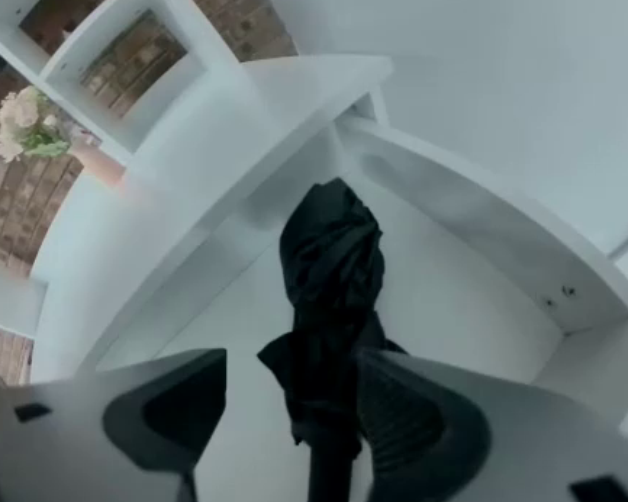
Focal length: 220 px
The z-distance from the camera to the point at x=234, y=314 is 10.0 inches.
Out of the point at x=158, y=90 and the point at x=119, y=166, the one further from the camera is the point at x=158, y=90.
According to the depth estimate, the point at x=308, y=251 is 6.0 inches from the camera.
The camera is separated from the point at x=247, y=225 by 9.2 inches.
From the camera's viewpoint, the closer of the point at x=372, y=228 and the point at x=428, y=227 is the point at x=372, y=228.
